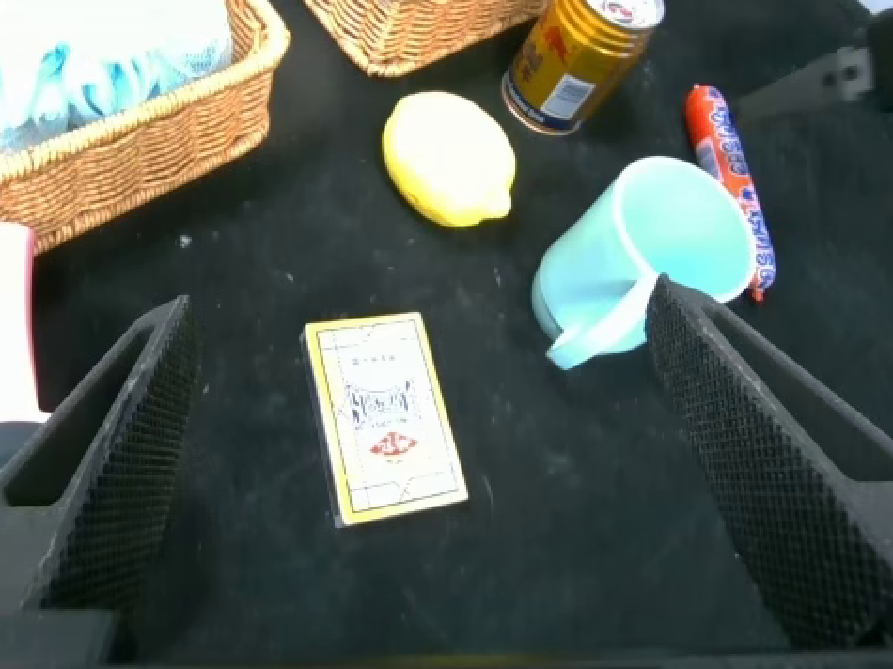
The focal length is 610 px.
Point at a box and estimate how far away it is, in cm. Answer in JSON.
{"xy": [386, 416], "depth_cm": 29.1}
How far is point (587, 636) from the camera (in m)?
0.287
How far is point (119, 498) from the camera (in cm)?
8.4
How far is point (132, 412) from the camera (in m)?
0.089
